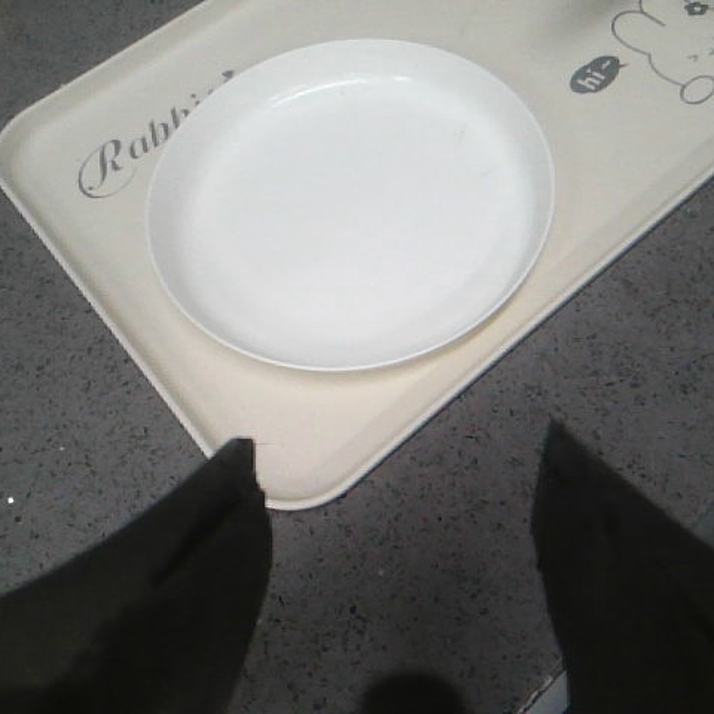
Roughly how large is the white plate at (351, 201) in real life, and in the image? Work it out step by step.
True size: about 18.3 cm
Edges: (148, 205), (552, 205)
Size in pixels = 552 - 148 = 404 px
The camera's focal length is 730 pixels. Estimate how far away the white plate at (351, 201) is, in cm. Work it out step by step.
Depth = focal length * true size / size in pixels = 730 * 18.3 / 404 = 33.1 cm
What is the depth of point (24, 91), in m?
0.406
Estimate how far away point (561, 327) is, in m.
0.310
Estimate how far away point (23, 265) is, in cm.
34.9
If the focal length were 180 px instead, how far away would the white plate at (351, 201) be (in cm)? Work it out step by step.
Depth = focal length * true size / size in pixels = 180 * 18.3 / 404 = 8.2 cm
